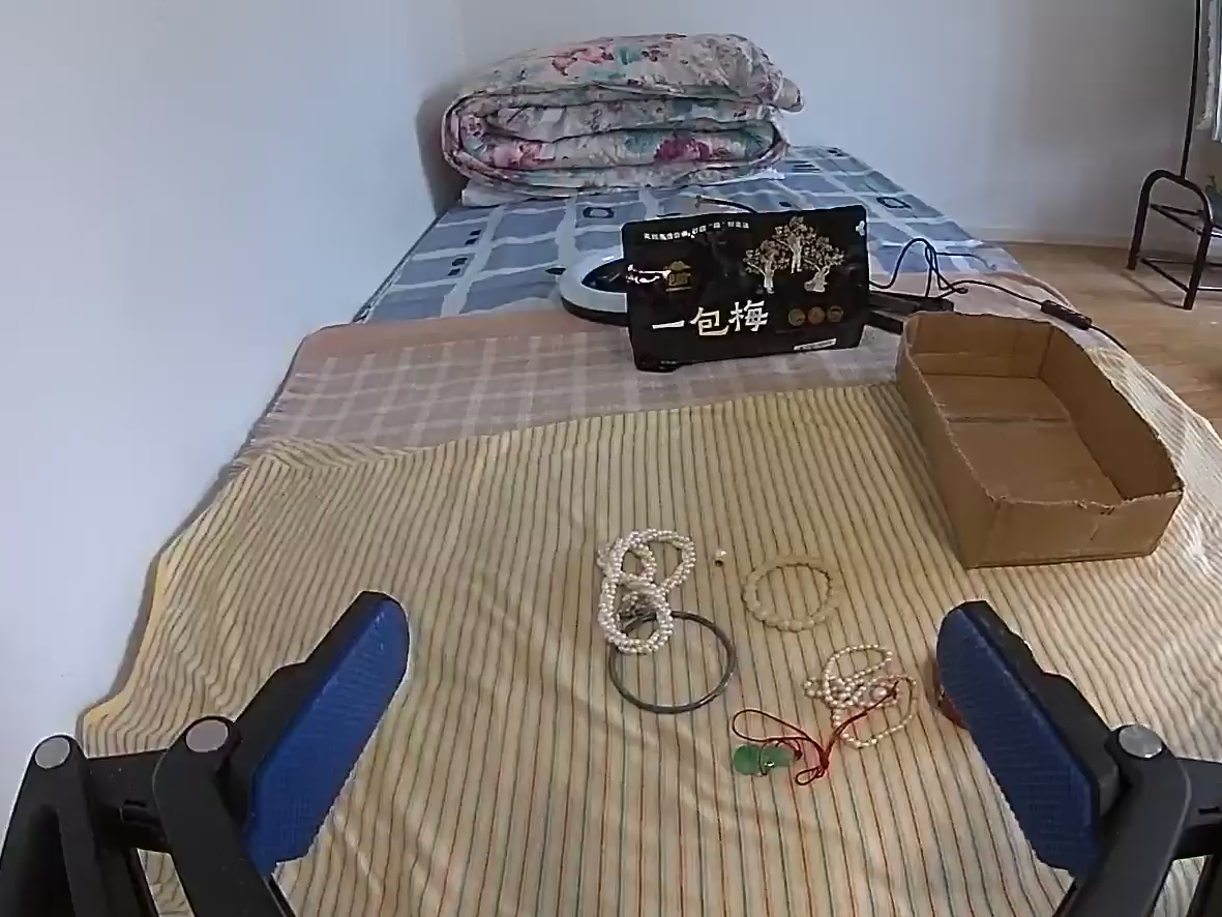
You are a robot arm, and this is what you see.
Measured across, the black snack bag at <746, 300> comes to 14.0 centimeters.
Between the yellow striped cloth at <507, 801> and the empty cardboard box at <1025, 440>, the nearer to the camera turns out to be the yellow striped cloth.
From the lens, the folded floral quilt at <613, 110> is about 117.5 centimeters away.
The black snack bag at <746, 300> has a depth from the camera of 58.6 centimeters.
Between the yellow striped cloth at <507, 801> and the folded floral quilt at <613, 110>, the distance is 121.8 centimeters.
